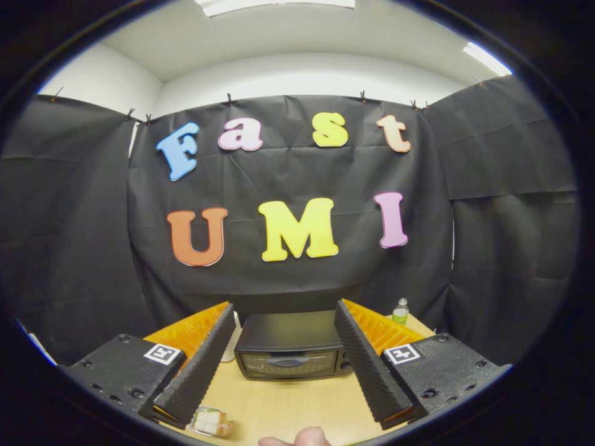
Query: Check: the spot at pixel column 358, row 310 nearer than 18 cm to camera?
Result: yes
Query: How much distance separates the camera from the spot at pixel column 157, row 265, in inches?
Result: 32.3 in
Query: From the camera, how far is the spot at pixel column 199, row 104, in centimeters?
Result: 103.9 cm
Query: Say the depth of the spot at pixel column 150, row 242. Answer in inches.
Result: 32.8 in
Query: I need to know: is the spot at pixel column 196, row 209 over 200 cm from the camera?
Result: no
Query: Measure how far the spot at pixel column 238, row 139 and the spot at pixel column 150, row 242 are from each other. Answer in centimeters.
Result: 79.3 cm
